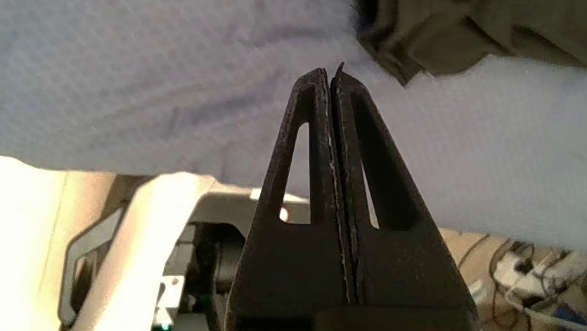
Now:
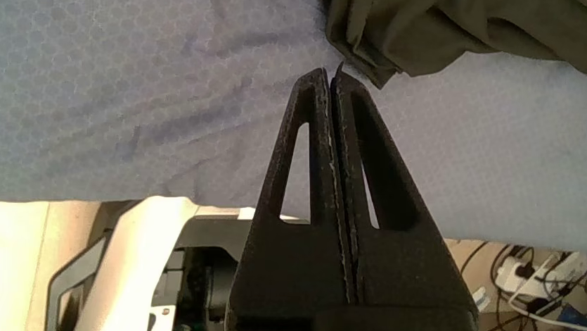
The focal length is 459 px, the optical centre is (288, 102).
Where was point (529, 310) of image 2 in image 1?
[524, 305]
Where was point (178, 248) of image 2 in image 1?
[191, 222]
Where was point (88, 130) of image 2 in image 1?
[131, 108]
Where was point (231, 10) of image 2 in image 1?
[271, 4]
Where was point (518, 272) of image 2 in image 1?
[517, 267]
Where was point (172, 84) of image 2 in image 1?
[211, 70]
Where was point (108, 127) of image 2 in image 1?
[149, 106]
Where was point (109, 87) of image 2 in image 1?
[153, 70]
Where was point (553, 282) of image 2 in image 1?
[550, 279]
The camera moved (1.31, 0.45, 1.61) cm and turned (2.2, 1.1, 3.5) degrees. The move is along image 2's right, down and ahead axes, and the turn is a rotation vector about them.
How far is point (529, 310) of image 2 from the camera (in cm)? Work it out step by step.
Same point in image 1: (524, 305)
Lens distortion: small
With the camera's turn undone = (524, 305) rotated by (-2.2, -1.1, -3.5) degrees = (529, 310)
Parallax in x = 529 - 529 = 0 px, too small to triangulate
Estimated depth ~ 139.7 cm
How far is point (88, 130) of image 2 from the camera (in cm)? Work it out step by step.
Same point in image 1: (131, 108)
Lens distortion: small
With the camera's turn undone = (131, 108) rotated by (-2.2, -1.1, -3.5) degrees = (122, 136)
Parallax in x = 122 - 88 = 34 px
Pixels from centre = 122 - 288 = -166 px
Depth = (focal length * move right - pixels from centre * move ahead) / parallax = (459 * 1.31 - (-166) * 1.61) / 34 = (601.29 - (-267.26)) / 34 = 868.55 / 34 = 25.5 cm
